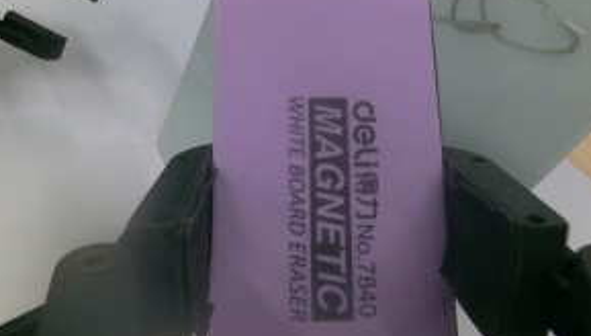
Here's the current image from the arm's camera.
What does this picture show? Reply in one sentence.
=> A purple Deli magnetic whiteboard eraser is between the two black fingers of a gripper, above a pale surface.
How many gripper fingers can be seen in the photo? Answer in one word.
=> Two
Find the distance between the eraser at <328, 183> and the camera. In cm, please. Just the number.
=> 8.6
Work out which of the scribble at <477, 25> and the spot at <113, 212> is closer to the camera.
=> scribble at <477, 25>
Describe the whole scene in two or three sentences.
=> A black gripper has its fingers on either side of a purple block with dark printing that reads "MAGNETIC WHITE BOARD ERASER". Behind it is a pale grey-green panel with a looping dark line near the top right, lying on a whitish surface. A small black object is at the top left, and a bit of tan surface shows at the right edge.
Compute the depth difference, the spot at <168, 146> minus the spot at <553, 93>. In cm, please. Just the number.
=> 18.3
